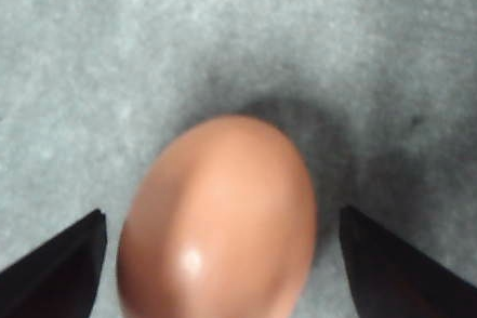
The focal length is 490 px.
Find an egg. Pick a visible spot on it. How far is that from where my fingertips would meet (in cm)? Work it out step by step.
Where the fingertips would meet: pixel (225, 224), depth: about 12.3 cm
Egg: pixel (219, 237), depth: about 9.9 cm
Ahead = object depth - fingertip depth = 9.9 - 12.3 = -2.4 cm
Right of the fingertips: about -0.2 cm
Down from the fingertips: about -0.3 cm
Total distance = sqrt(ahead^2 + right^2 + down^2) = sqrt((-2.4)^2 + (-0.2)^2 + (-0.3)^2) = 2.4 cm
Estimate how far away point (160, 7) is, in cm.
14.3
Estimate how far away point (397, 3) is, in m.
0.129
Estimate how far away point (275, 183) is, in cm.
10.3
